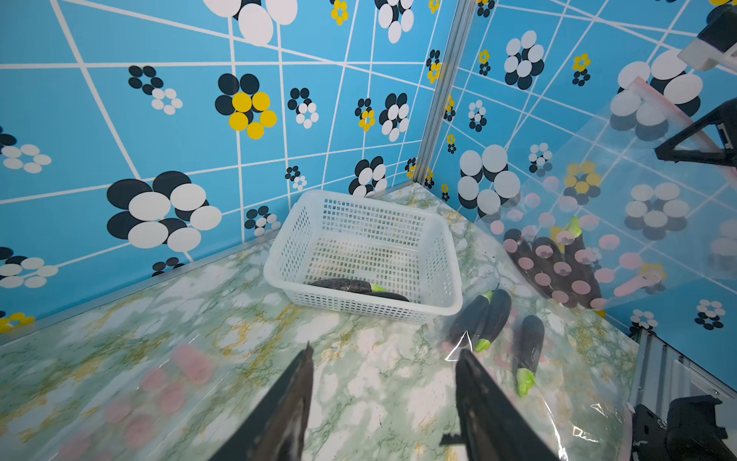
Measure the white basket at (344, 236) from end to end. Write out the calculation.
Actual span ≈ 36.1 cm
Endpoints: (273, 241), (459, 271)
Span in pixels = √((459 − 273)² + (271 − 241)²) = 188 px
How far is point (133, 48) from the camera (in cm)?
34.7
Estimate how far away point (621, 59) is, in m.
0.540
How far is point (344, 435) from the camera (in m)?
0.375
